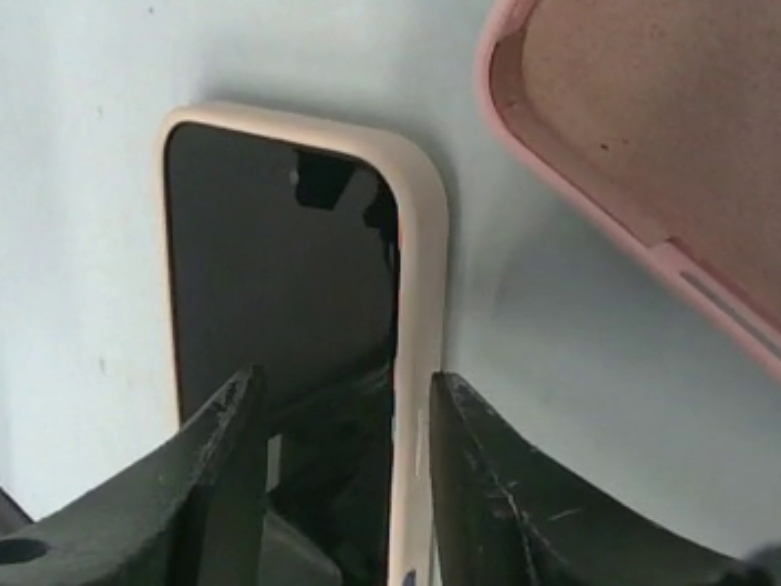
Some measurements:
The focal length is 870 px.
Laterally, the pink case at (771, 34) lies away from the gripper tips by 5 cm to the right.
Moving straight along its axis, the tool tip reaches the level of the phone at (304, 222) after 4 cm.
